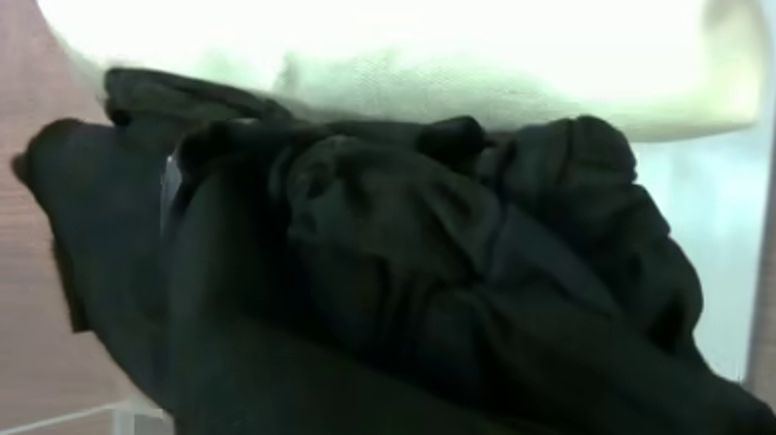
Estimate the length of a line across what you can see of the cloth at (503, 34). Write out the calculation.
Actual span ≈ 17.2 cm
Endpoints: (53, 34), (766, 34)
Apparent span = 766 − 53 = 713 px
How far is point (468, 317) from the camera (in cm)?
9.5
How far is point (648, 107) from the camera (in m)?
0.142
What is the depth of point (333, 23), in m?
0.146
